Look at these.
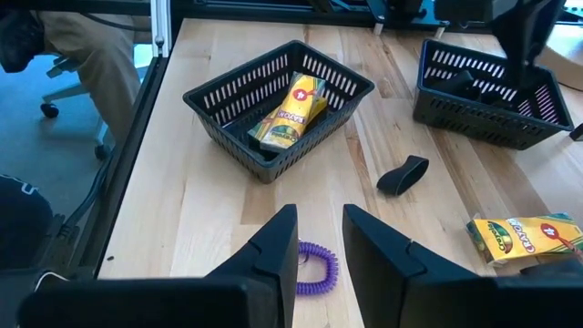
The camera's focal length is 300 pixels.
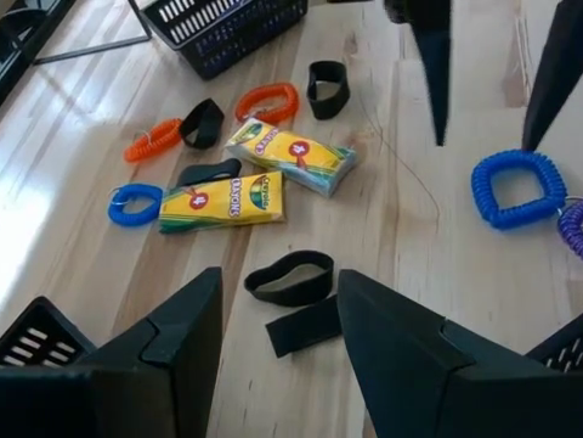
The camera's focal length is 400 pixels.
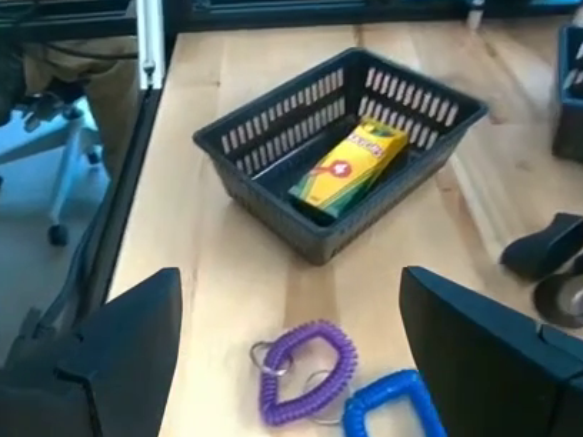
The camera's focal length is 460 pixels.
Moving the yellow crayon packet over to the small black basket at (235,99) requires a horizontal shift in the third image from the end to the left.
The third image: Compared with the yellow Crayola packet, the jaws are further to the left in the image.
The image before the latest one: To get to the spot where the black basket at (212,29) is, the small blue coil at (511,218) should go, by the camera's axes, 18 centimetres to the left, 17 centimetres up and 14 centimetres forward.
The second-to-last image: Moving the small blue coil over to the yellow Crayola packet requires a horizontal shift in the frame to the left.
